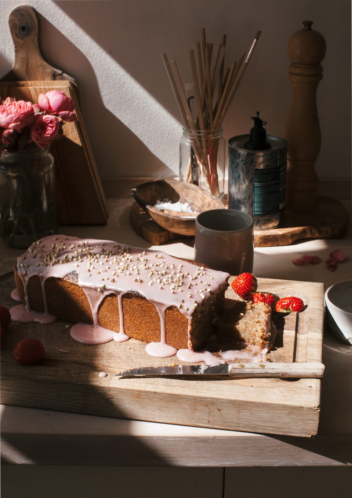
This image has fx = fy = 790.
From the camera, how far is the glass jar with wooden sticks seen at (206,112)? A rough figure will do. Say it as you would aloud.
one hundred fifteen centimetres
From the camera, how far is the kitchen knife seen at (234,370)? A rough figure will do. Say it as you would aloud.
eighty-six centimetres
From the camera, how far is the glazed loaf cake seen at (122,290)? A rough figure will do. Say it as you would aloud.
ninety-one centimetres
From the camera, how far is the wooden pepper grinder seen at (303,118)? A rough figure will do. Say it as you would aloud.
one hundred fourteen centimetres
From the camera, how far is the point at (40,368)? A rough figure will do. Say it as you would aloud.
eighty-eight centimetres
From the camera, how far is the soap dispenser bottle seen at (258,175)? A rough figure will do. Say it as you would aloud.
one hundred ten centimetres
From this vantage point, how far off is the wooden skewer seen at (239,77)? A rough figure will do. Say it as you would aloud.
one hundred twelve centimetres
40 centimetres — is the point at (45,301) closer than that to the camera?
no
